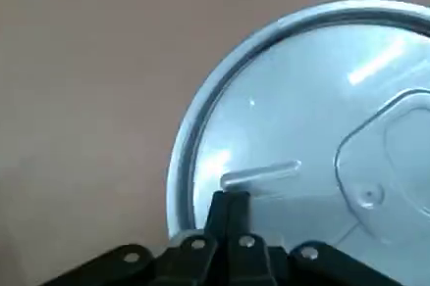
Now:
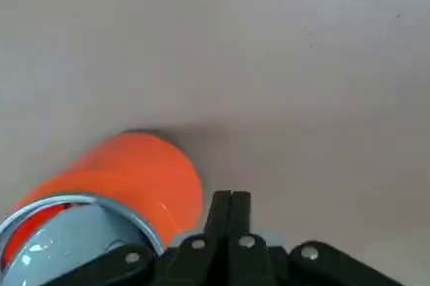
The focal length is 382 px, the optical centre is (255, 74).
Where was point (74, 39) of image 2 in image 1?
out of view
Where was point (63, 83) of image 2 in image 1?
[201, 10]
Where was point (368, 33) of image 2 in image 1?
out of view
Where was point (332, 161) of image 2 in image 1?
out of view
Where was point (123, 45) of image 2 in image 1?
out of view
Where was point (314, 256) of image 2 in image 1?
on the gripper
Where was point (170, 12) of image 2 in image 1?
out of view
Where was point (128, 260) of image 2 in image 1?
on the gripper
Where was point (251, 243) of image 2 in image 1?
on the gripper
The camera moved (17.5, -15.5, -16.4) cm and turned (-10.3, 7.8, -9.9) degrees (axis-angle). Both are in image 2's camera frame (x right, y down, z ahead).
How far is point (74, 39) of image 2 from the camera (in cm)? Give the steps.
Same point in image 1: out of view, so can't triangulate
Depth by eye ≈ 51.0 cm
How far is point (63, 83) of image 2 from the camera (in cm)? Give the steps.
Same point in image 1: (201, 10)
Lens distortion: small
Corrected for the turn = (201, 10) rotated by (10.3, -7.8, 9.9) degrees = (162, -80)
Parallax in y = -80 − 83 = -163 px
Pixels from centre = -80 − 74 = -154 px
Depth = (focal length × move down − pixels from centre × move ahead) / parallax = (382 × (-15.5) − (-154) × (-16.4)) / (-163) = (-5921 − 2525.6) / (-163) = -8446.6 / (-163) = 51.8 cm
